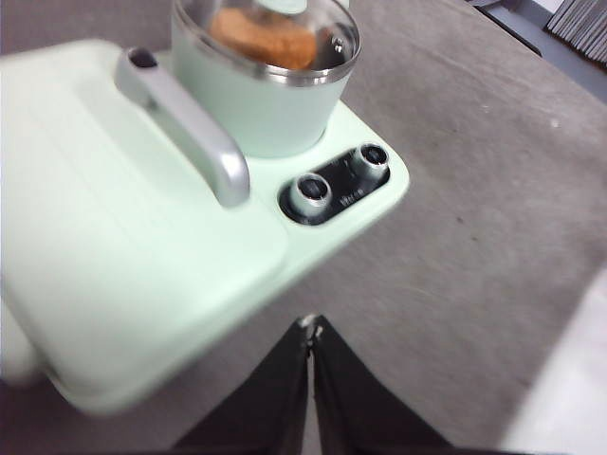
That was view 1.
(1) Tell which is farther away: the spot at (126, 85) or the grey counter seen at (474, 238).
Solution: the grey counter seen at (474, 238)
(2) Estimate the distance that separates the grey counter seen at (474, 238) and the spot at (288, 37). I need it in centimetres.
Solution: around 29.5 centimetres
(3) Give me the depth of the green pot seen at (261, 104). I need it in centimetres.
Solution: around 33.5 centimetres
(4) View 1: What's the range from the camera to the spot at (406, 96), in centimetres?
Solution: around 62.0 centimetres
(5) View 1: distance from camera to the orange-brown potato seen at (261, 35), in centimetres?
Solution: around 35.2 centimetres
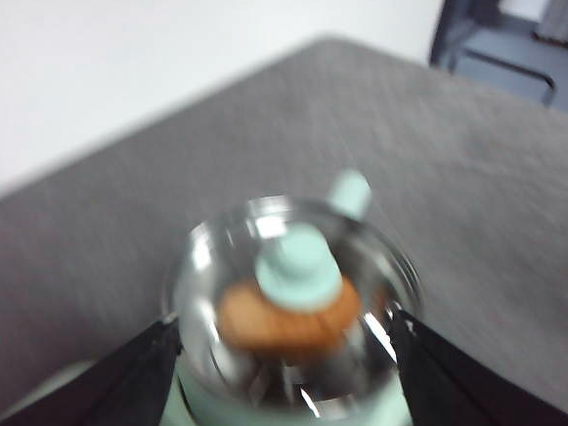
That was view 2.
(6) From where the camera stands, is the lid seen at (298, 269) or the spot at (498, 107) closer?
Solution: the lid seen at (298, 269)
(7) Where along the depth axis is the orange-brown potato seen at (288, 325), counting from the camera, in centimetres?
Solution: around 26.2 centimetres
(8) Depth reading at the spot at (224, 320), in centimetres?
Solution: around 27.2 centimetres
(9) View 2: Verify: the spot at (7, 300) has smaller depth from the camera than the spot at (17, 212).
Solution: yes
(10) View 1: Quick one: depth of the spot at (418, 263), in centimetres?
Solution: around 44.4 centimetres
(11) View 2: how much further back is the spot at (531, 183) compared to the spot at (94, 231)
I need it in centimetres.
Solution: around 9.9 centimetres
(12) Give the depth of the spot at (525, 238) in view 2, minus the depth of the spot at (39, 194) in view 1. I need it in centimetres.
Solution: 23.9 centimetres
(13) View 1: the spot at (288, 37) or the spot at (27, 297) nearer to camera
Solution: the spot at (27, 297)
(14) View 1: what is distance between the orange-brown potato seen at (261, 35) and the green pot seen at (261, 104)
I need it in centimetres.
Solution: around 6.4 centimetres
